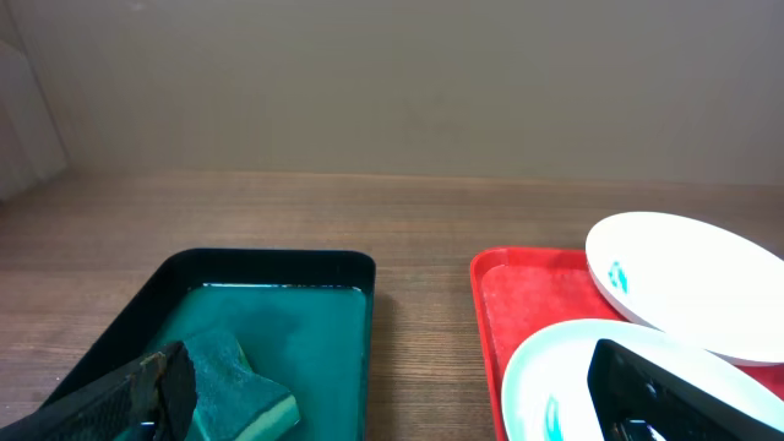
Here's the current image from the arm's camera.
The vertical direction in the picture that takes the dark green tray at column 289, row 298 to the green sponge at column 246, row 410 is down.
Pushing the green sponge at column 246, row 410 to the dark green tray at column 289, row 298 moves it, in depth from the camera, farther
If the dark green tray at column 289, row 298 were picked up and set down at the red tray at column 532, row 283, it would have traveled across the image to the right.
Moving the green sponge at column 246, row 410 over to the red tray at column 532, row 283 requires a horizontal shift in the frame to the right.
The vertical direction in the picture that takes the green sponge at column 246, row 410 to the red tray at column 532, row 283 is up.
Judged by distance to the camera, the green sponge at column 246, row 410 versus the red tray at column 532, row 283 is closer.
